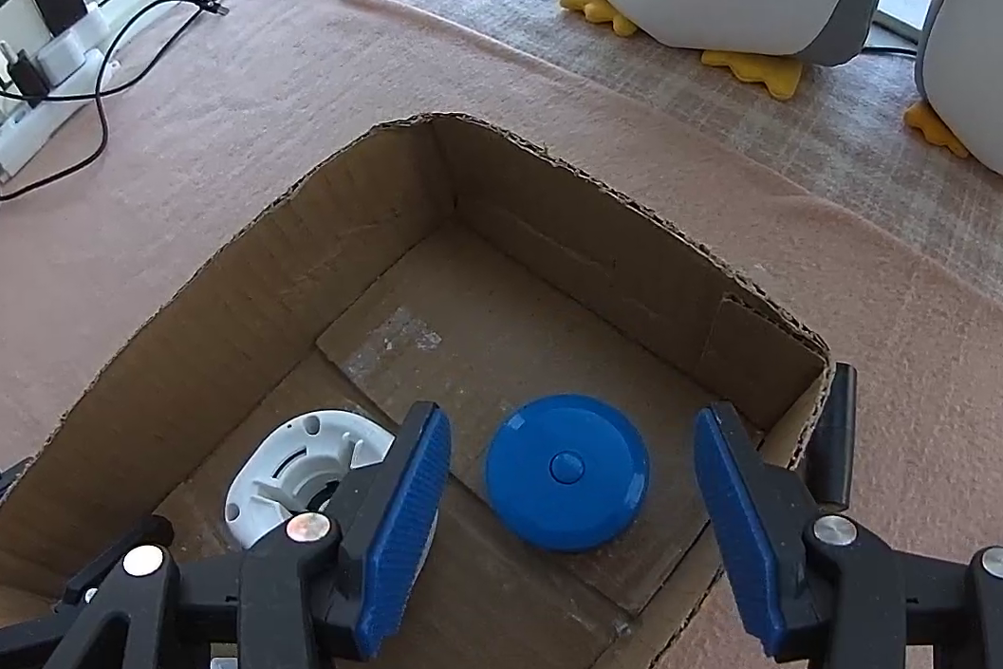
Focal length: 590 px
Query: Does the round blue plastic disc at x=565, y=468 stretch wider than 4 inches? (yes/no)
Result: no
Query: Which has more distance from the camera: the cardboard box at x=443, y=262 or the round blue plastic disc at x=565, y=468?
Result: The cardboard box is more distant.
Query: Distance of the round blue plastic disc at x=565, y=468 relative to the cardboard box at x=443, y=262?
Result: Somewhere around 10.1 centimetres.
